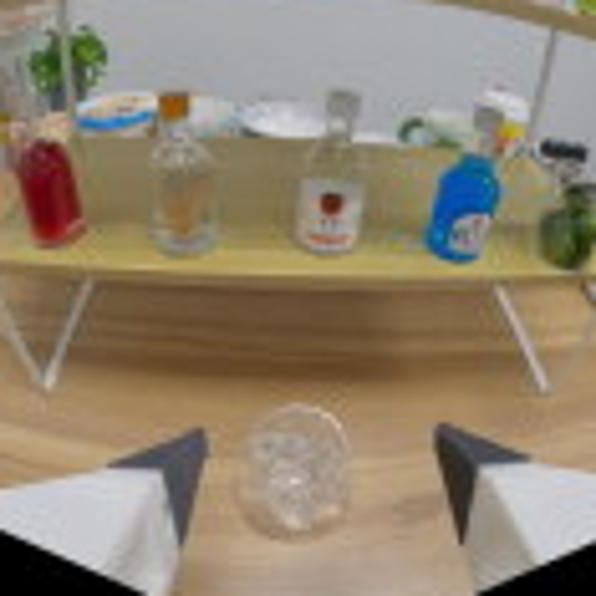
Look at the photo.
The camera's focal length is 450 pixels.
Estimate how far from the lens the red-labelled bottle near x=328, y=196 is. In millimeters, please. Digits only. 245
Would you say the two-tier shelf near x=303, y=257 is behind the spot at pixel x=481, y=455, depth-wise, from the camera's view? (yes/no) yes
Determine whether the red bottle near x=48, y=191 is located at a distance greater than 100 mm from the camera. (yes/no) yes
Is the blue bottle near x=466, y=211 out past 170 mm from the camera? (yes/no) yes
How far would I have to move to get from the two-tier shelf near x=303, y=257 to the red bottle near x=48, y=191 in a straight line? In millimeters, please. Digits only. 166
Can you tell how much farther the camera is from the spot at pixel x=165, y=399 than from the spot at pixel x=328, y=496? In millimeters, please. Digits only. 108
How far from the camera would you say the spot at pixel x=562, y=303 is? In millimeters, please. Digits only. 489
